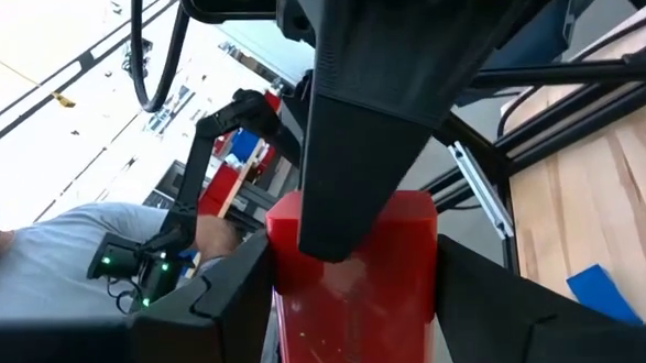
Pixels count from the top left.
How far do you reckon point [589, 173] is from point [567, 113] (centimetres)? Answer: 10.5 cm
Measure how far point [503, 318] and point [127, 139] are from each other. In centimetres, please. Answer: 454.3 cm
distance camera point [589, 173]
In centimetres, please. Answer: 44.4 cm
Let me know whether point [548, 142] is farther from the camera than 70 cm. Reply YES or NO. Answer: NO
